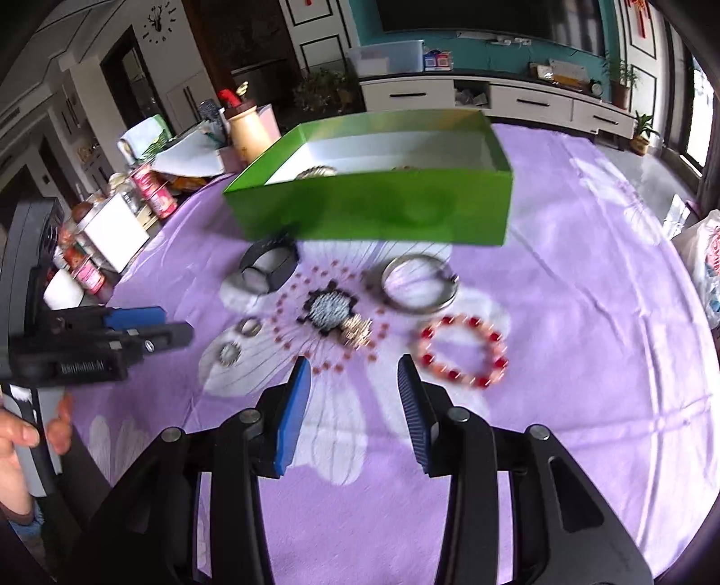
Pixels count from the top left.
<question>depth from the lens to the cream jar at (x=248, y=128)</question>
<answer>Somewhere near 40.7 centimeters.</answer>
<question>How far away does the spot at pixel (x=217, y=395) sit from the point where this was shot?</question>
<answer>I'd estimate 18.9 centimeters.</answer>
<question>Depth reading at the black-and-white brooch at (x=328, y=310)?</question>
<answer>Depth: 22.1 centimeters.</answer>
